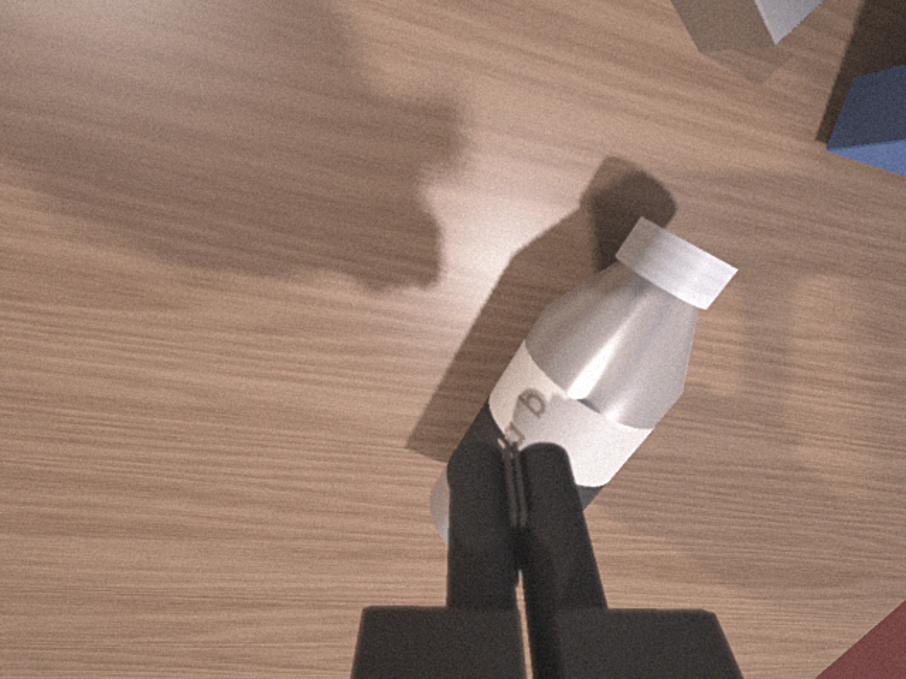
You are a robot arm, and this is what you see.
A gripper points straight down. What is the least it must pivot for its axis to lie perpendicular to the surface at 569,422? 30 deg
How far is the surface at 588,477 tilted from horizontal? 7 deg
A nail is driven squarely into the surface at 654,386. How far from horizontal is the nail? 66 deg
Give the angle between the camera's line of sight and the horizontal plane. 60 deg
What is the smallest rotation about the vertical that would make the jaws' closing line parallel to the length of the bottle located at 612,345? 63 deg
